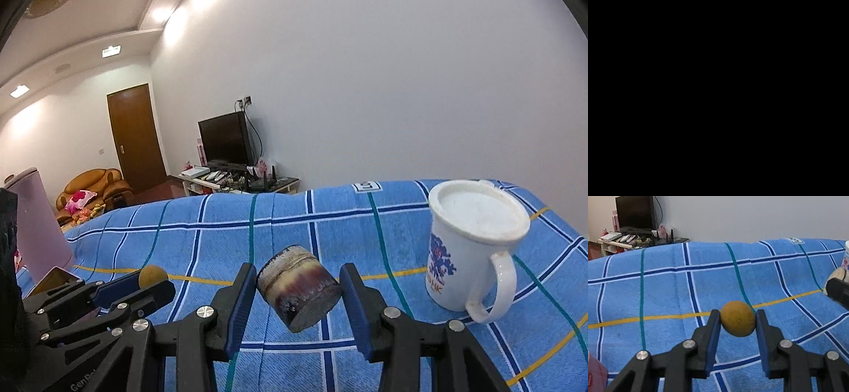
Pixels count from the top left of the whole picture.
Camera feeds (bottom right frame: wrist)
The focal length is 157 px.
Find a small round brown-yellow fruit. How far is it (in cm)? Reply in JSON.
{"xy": [737, 318], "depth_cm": 10.7}
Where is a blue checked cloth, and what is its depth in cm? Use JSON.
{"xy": [665, 294], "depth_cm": 20.7}
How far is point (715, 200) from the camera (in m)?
1.185
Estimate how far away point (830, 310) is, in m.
0.219
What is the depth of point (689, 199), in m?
1.252
